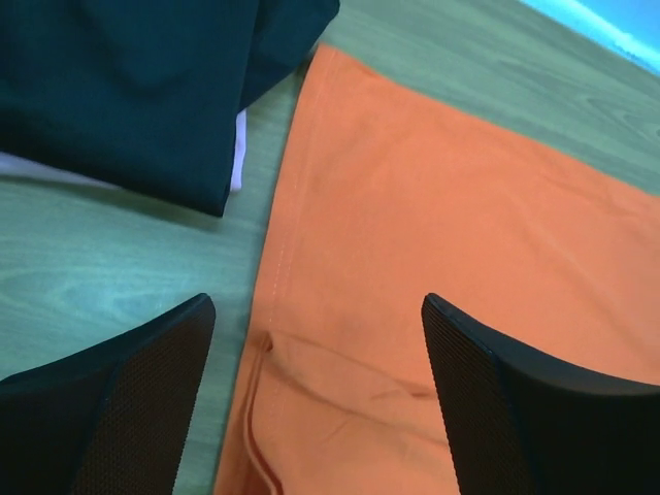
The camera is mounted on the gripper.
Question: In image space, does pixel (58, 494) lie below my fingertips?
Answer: yes

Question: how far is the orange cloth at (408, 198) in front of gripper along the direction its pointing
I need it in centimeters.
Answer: 12.1cm

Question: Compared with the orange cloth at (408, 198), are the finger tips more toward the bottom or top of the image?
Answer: bottom

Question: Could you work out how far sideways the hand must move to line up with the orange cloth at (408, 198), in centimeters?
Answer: right: 5.8cm

